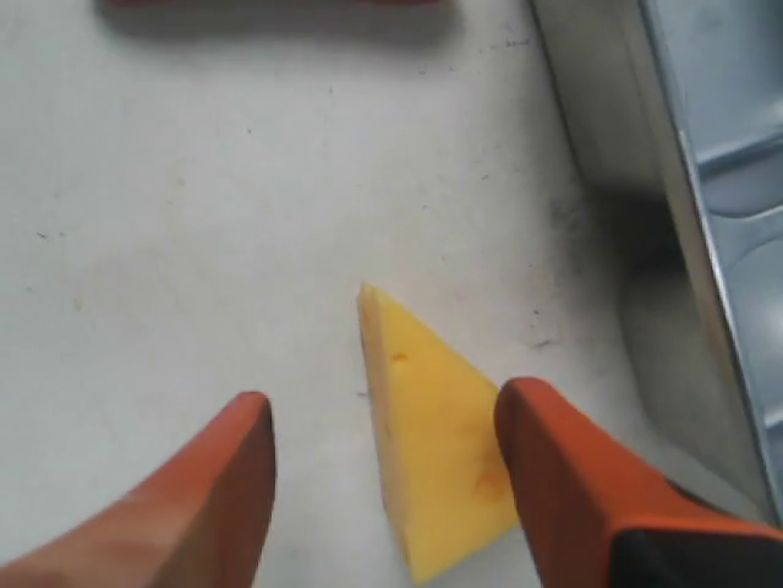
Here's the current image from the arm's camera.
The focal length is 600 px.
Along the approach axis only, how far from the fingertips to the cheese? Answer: About 15 mm along the axis.
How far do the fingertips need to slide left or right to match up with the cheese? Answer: That's 12 mm to the right.
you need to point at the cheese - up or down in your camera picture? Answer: The gripper should go down.
